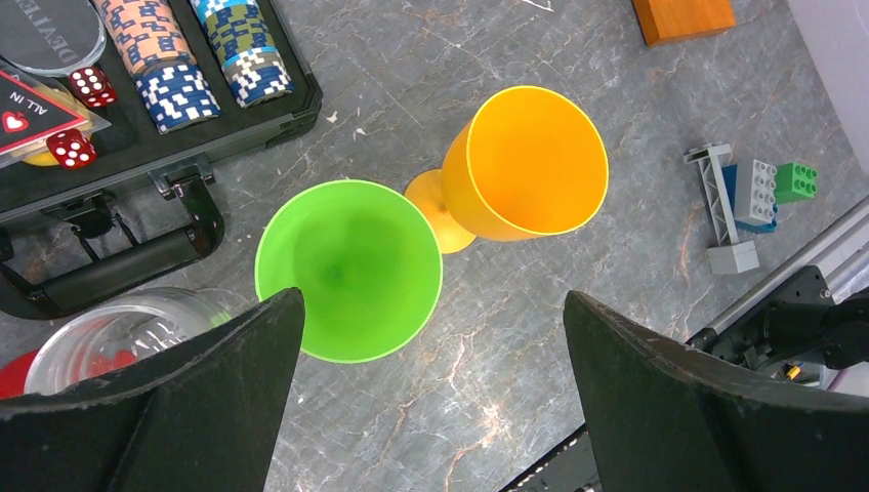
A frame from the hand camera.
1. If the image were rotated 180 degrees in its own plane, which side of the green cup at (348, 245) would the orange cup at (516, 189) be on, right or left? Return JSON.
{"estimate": "left"}
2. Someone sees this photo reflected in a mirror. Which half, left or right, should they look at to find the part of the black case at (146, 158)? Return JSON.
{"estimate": "right"}
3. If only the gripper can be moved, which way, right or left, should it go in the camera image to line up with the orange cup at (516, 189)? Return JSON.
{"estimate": "right"}
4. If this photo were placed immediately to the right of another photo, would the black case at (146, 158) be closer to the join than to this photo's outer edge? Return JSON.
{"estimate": "yes"}
